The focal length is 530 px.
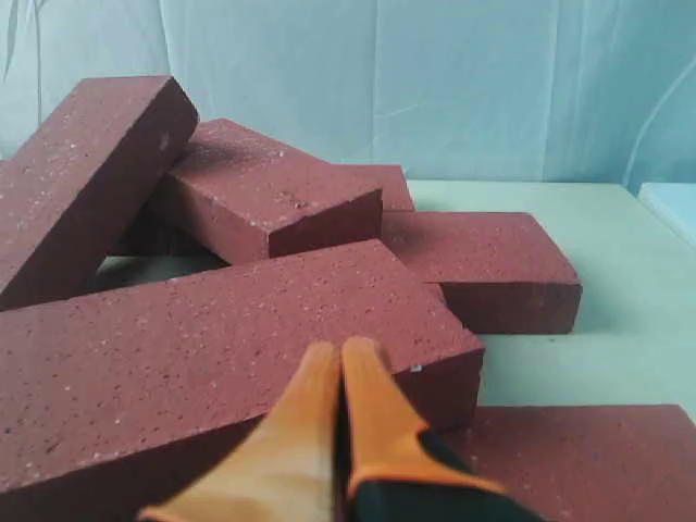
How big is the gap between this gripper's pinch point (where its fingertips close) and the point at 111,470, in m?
0.14

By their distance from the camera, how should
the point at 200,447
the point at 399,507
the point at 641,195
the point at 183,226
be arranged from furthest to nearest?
1. the point at 641,195
2. the point at 183,226
3. the point at 200,447
4. the point at 399,507

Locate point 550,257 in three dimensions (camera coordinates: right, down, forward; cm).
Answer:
(16.8, 1.6, 44.5)

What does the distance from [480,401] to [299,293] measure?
158 millimetres

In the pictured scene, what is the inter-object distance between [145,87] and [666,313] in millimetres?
481

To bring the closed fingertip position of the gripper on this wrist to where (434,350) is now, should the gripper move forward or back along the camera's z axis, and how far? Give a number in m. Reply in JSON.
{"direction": "forward", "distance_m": 0.147}

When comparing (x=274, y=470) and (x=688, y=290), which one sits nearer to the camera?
(x=274, y=470)

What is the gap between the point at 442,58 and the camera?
643mm

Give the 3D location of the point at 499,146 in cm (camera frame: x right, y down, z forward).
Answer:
(19.7, -11.9, 69.6)

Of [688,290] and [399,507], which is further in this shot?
[688,290]

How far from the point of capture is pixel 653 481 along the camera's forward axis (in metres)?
0.26

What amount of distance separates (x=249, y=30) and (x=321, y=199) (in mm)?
323

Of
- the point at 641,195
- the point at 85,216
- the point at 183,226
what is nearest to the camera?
the point at 85,216

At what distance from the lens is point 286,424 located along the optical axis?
81 millimetres

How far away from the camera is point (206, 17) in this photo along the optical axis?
625 millimetres

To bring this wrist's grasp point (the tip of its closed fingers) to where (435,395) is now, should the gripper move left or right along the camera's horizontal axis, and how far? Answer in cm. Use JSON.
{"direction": "right", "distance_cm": 4.5}

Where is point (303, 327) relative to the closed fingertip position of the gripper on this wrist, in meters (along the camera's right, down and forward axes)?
(-0.022, 0.015, 0.161)

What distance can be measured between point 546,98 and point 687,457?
0.49m

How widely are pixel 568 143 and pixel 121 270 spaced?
1.810 feet

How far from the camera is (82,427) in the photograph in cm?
22.4

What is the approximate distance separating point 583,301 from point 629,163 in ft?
1.04

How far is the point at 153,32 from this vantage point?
0.63 m

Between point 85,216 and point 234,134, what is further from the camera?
point 234,134

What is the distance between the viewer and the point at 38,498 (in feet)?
0.68

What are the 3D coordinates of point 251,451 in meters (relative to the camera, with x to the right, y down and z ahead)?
(-0.013, 0.029, 0.073)

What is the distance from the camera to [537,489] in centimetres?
25.8

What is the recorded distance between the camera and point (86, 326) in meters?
0.28
